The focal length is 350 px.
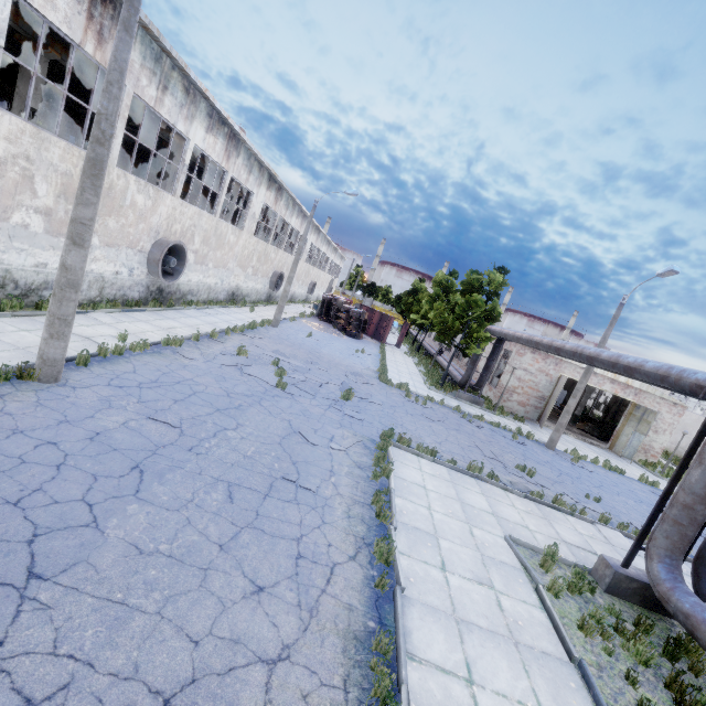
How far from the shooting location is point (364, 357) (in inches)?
1021

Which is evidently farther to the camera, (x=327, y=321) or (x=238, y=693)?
(x=327, y=321)

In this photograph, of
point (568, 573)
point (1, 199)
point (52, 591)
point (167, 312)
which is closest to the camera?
point (52, 591)

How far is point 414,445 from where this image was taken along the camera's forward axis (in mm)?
12500

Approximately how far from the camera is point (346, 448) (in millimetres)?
10219

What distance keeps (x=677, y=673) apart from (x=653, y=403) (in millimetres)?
25249

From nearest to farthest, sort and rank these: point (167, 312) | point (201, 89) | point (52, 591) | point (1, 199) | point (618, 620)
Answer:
point (52, 591) < point (618, 620) < point (1, 199) < point (201, 89) < point (167, 312)

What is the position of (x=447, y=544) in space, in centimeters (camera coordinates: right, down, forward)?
(201, 408, 752)

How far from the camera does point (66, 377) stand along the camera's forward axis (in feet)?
27.4

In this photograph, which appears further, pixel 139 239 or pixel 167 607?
pixel 139 239

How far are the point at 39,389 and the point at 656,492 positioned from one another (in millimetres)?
26283

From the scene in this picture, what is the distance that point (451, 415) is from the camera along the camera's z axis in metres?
18.8

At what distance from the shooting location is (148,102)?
1313 cm

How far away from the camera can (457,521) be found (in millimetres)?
8594

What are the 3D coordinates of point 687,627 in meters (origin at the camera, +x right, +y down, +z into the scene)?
(5.92, 4.85, 6.25)

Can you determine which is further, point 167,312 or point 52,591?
point 167,312

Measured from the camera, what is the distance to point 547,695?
196 inches

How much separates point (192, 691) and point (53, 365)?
725 cm

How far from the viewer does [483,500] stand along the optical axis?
33.7ft

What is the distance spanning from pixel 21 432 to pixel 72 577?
11.0 ft

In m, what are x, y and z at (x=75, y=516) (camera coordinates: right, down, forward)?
(-3.89, 2.30, 4.95)

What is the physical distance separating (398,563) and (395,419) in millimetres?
8393

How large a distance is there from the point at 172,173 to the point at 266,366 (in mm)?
13562
